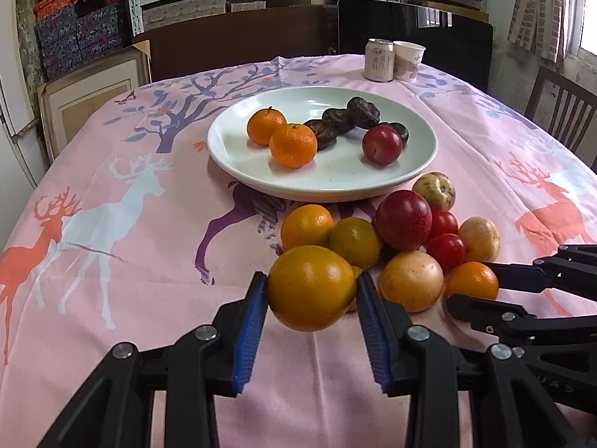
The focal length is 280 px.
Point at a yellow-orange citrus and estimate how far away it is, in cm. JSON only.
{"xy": [310, 287], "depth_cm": 10.5}
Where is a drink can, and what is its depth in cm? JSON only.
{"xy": [378, 60], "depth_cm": 51.8}
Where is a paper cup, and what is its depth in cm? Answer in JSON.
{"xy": [408, 60], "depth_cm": 51.9}
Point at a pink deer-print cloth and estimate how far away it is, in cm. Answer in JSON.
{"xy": [108, 229], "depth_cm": 21.9}
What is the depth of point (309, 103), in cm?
39.1
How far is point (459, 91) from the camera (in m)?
0.501
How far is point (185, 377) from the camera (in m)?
0.056
